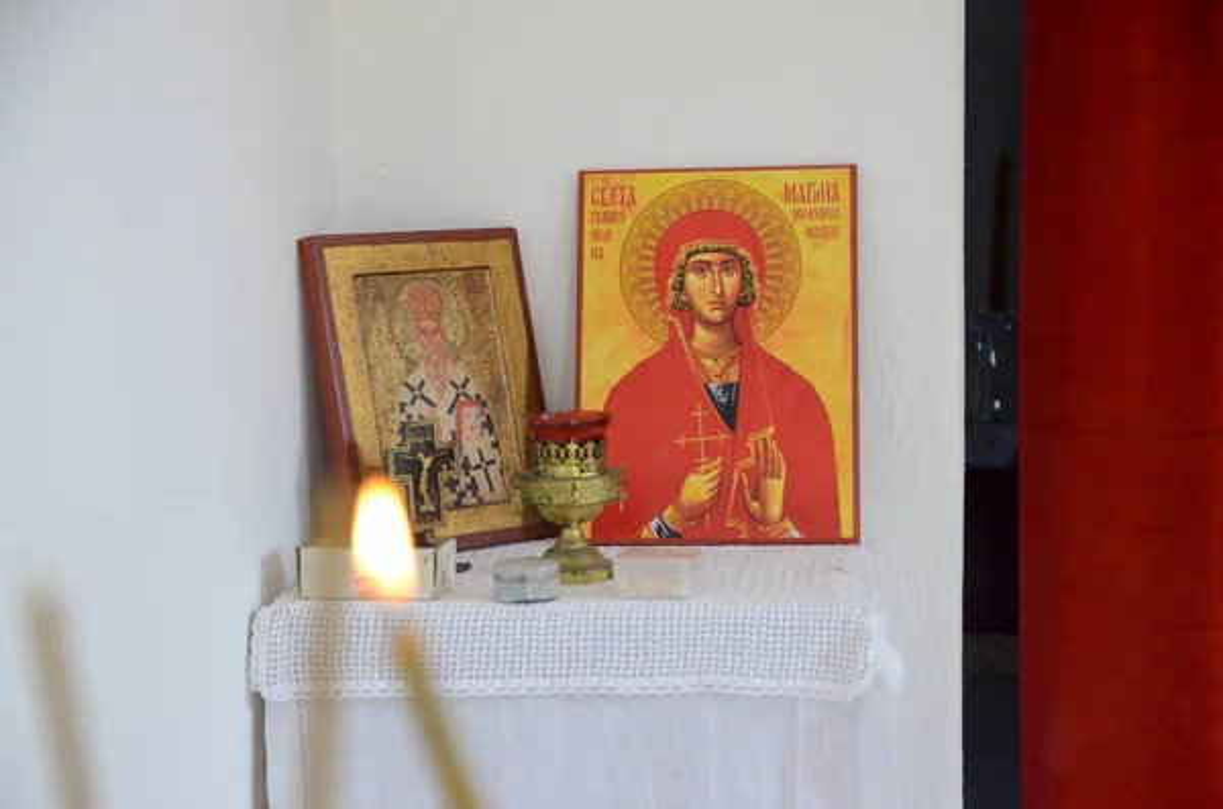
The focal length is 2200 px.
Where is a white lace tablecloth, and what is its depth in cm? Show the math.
Location: (594, 636)
Edges: (251, 655), (875, 618)
Size in the image = √((875 − 251)² + (655 − 618)²) = 625 px
Physical size ≈ 44.2 cm
Depth = focal length × physical size ÷ size in the image = 2200 × 44.2 ÷ 625 = 155.6 cm
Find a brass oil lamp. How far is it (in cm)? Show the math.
Location: (571, 488)
Edges: (567, 410), (581, 583)
Size in the image = √((581 − 567)² + (583 − 410)²) = 174 px
Physical size ≈ 13.0 cm
Depth = focal length × physical size ÷ size in the image = 2200 × 13.0 ÷ 174 = 164.4 cm
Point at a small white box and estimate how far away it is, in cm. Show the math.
Location: (349, 585)
Edges: (298, 573), (455, 571)
Size in the image = √((455 − 298)² + (573 − 571)²) = 157 px
Physical size ≈ 11.3 cm
Depth = focal length × physical size ÷ size in the image = 2200 × 11.3 ÷ 157 = 158.3 cm
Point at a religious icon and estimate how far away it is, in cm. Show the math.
Location: (724, 351)
Edges: (704, 172), (745, 543)
Size in the image = √((745 − 704)² + (543 − 172)²) = 373 px
Physical size ≈ 30.5 cm
Depth = focal length × physical size ÷ size in the image = 2200 × 30.5 ÷ 373 = 179.9 cm
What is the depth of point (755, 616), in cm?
155.3
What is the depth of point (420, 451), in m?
1.685
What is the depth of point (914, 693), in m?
1.840
